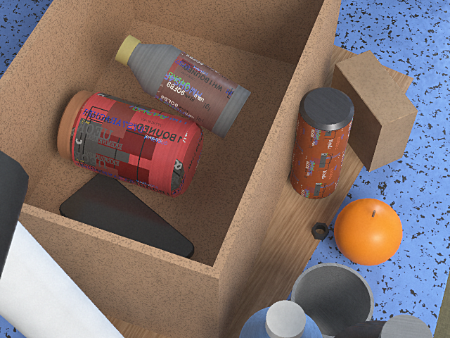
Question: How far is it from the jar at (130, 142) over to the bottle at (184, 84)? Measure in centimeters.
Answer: 8.1

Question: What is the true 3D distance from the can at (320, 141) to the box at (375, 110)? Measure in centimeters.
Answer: 8.7

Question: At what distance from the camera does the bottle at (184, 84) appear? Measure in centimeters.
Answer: 80.7

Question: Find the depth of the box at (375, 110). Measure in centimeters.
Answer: 83.5

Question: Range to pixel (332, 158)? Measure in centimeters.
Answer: 81.2

